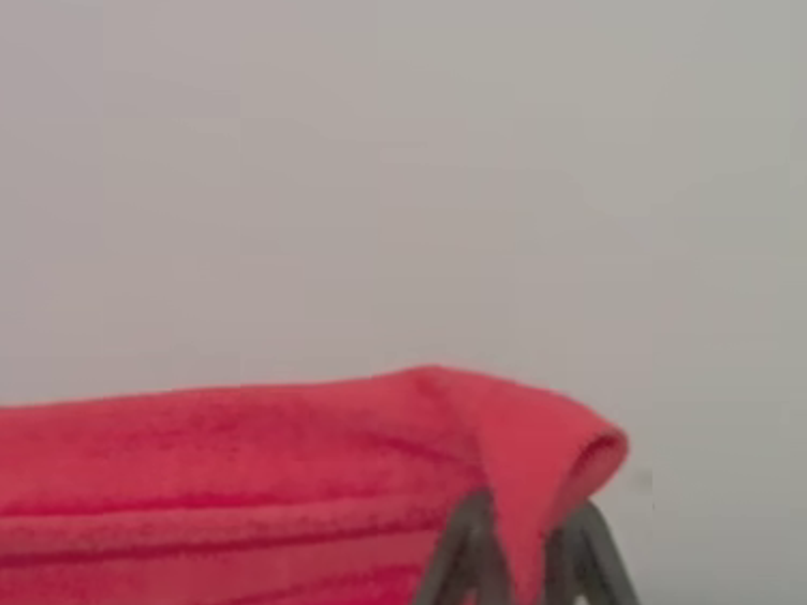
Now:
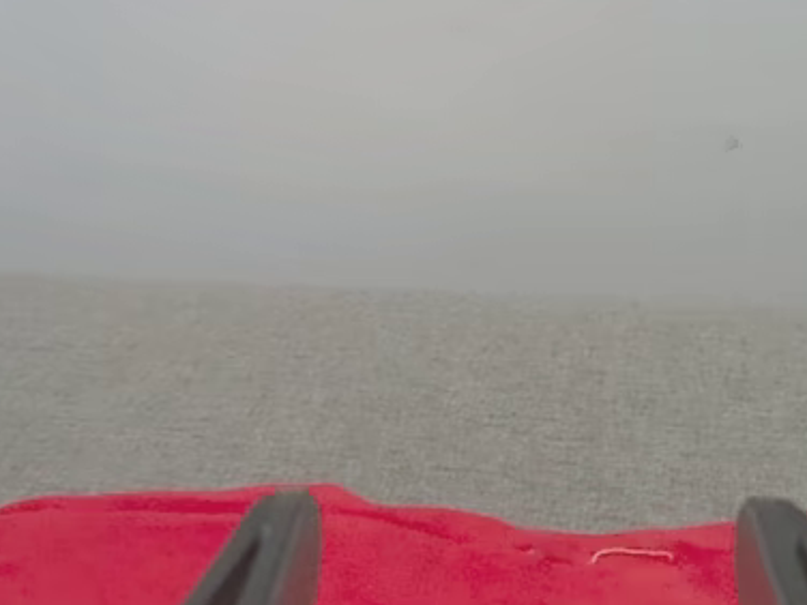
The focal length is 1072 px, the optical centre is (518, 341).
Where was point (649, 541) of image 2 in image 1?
out of view
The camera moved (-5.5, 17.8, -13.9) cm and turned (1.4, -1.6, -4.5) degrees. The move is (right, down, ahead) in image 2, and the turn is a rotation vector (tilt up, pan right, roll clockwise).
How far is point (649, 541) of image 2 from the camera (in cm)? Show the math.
Same point in image 1: out of view, so can't triangulate
Depth by eye ≈ 27.8 cm
